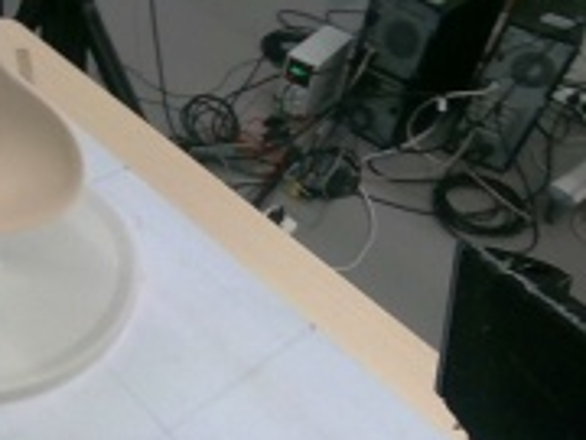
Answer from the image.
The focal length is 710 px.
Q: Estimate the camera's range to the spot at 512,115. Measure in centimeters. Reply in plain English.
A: The distance from the camera to the spot at 512,115 is 176 cm.
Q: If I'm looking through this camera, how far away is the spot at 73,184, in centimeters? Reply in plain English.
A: The depth of the spot at 73,184 is 34 cm.
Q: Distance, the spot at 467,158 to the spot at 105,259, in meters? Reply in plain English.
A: Between the spot at 467,158 and the spot at 105,259, the distance is 1.52 m.
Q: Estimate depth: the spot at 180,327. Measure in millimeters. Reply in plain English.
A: The spot at 180,327 appears at a camera distance of 453 mm.
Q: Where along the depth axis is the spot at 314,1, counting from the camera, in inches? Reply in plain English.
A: The spot at 314,1 appears at a camera distance of 96 in.
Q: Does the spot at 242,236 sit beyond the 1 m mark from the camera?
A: no
